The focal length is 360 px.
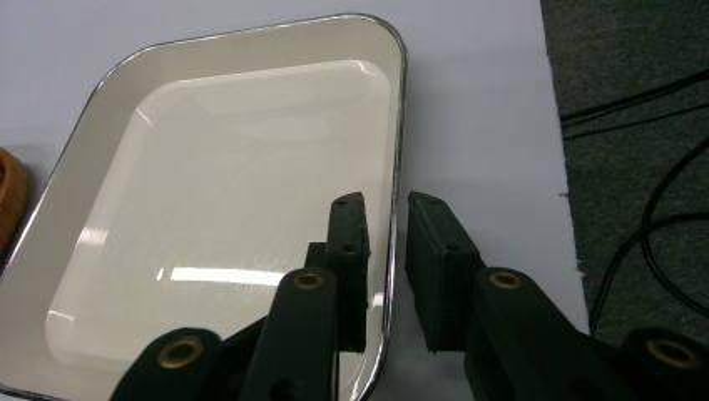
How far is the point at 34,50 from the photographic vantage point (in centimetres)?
24.3

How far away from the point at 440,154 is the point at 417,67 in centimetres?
4.3

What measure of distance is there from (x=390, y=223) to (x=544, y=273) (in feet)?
0.173

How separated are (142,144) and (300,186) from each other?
0.091 metres

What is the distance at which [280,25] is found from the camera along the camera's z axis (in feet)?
0.502

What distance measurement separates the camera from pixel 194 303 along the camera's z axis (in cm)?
13.1

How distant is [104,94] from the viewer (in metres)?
0.171

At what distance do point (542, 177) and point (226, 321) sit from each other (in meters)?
0.116

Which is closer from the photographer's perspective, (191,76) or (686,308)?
(191,76)

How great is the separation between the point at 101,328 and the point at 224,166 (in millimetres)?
78

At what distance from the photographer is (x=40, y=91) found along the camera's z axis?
21.9 cm

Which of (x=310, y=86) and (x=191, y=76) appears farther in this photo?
(x=191, y=76)

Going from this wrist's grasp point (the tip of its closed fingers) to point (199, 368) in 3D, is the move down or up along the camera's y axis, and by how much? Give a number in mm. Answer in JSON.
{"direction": "down", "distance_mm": 17}

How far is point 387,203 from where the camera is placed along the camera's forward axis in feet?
0.380

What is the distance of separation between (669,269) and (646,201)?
0.130m

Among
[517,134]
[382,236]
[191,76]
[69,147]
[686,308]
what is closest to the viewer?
[382,236]

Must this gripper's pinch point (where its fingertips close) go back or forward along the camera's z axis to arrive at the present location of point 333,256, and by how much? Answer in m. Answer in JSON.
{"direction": "back", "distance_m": 0.039}

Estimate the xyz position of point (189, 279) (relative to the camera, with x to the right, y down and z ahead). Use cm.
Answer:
(-6.1, 3.0, 13.6)

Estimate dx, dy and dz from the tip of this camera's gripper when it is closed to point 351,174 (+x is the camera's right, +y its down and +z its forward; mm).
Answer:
(-9, -16, 23)

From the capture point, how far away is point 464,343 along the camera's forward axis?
0.076 m

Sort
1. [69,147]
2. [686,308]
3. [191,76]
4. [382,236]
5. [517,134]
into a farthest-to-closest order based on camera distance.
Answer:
[686,308] → [191,76] → [69,147] → [517,134] → [382,236]

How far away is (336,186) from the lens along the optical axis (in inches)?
5.32

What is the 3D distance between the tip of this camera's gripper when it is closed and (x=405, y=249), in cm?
1.4

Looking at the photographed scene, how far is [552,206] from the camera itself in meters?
0.112

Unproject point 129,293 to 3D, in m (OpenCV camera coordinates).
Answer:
(-0.087, 0.036, 0.140)

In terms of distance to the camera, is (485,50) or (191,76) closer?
(485,50)

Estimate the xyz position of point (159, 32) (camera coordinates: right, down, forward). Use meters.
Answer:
(-0.113, -0.098, 0.211)
